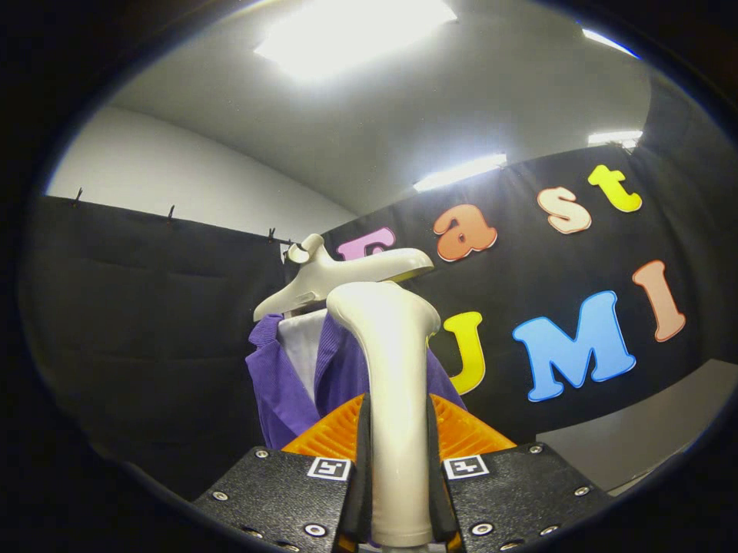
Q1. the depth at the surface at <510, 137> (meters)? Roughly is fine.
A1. 2.04 meters

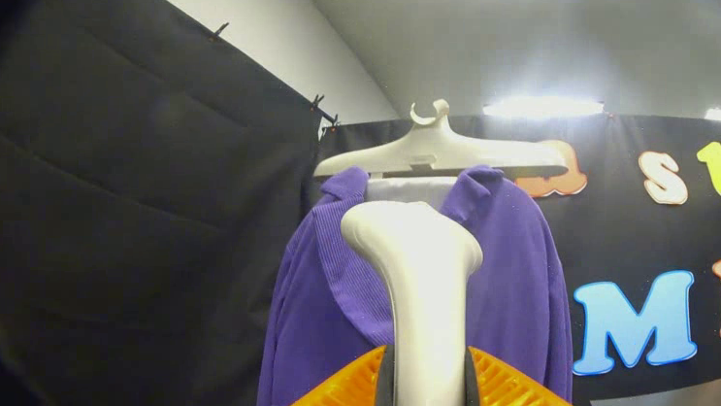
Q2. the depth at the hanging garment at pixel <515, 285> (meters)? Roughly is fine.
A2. 0.28 meters

